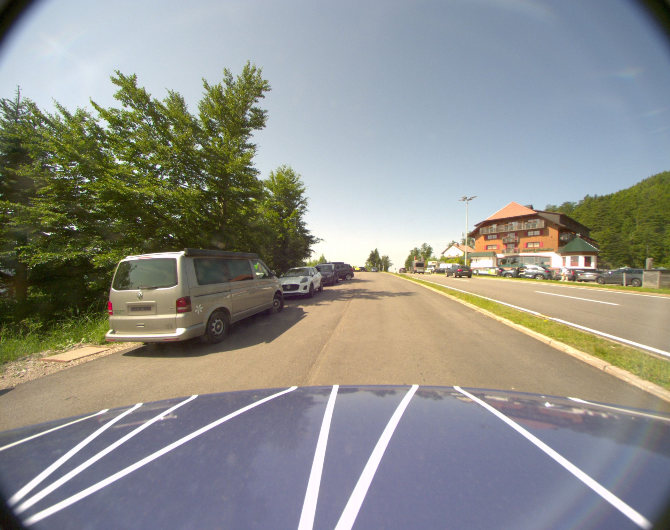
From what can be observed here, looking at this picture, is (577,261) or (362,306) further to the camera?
(577,261)

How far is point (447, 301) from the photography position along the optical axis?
9785 mm

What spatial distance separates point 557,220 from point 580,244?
751 cm

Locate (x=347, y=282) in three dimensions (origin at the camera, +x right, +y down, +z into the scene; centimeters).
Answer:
(96, 131, 2110)

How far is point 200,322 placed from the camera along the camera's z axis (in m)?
4.57

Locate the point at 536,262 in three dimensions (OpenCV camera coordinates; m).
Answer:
(49.10, -1.38, 57.73)

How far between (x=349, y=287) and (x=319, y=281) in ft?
10.8

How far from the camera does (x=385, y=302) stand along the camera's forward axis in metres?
9.99

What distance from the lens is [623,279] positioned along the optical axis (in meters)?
17.4

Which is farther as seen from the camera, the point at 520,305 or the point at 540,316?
the point at 520,305

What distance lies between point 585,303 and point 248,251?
15.2 metres

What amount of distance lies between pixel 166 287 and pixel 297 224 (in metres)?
14.9

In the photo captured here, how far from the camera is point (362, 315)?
757 centimetres

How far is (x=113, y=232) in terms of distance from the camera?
9.69m

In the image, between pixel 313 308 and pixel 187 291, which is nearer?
pixel 187 291

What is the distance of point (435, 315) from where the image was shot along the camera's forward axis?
24.2 ft

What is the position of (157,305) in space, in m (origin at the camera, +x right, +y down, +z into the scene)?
(-3.15, 0.66, 4.14)

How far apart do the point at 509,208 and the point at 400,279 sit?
2266 inches

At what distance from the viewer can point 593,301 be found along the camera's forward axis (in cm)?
931

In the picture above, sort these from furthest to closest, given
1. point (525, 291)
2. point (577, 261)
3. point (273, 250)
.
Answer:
point (577, 261)
point (273, 250)
point (525, 291)

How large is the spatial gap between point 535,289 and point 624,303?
466 centimetres

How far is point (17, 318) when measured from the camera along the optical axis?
8.51 metres

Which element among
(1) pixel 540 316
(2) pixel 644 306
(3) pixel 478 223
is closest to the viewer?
(1) pixel 540 316
